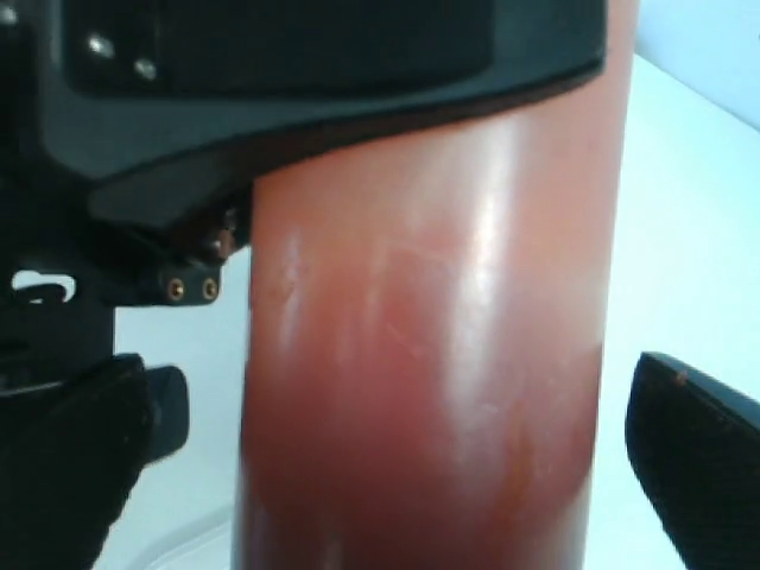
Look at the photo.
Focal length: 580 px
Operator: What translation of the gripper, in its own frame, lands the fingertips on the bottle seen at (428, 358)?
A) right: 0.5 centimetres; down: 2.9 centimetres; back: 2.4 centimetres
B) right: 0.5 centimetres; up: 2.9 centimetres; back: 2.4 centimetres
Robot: B
